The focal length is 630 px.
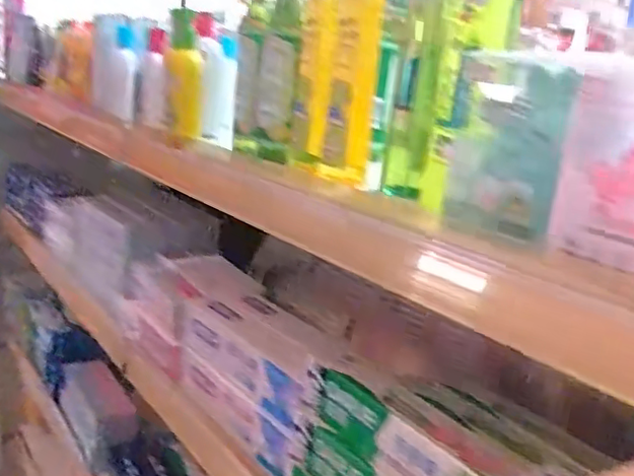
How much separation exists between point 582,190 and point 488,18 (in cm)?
16.0

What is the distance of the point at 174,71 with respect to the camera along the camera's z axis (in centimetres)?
69.2

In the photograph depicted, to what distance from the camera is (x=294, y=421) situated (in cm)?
57.8

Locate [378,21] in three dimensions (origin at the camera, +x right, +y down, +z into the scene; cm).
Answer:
(5.1, -17.8, 52.1)

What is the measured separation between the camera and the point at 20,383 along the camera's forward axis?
5.371ft

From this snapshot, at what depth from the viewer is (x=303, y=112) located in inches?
23.64

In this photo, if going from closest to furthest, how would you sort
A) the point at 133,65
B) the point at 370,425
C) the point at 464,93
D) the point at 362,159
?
the point at 464,93 → the point at 370,425 → the point at 362,159 → the point at 133,65

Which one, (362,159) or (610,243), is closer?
(610,243)

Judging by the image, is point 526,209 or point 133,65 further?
point 133,65

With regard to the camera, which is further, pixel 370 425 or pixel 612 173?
pixel 370 425

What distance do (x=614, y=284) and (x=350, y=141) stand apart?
0.275 metres

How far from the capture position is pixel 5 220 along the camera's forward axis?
1486mm

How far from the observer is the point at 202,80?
710 mm

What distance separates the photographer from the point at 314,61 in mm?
575

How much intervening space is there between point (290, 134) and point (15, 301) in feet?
4.172

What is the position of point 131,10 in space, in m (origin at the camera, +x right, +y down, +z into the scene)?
(-0.512, -0.626, 1.721)

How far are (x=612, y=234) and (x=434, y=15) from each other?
24.2cm

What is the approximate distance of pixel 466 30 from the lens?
44.7 centimetres

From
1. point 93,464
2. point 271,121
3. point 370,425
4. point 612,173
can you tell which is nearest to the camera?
point 612,173

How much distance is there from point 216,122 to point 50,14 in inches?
34.91

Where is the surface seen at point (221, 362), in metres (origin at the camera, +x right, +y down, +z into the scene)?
(-0.106, 0.138, 0.690)

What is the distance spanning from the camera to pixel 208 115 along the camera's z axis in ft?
2.524

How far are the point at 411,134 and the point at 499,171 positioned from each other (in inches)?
4.94
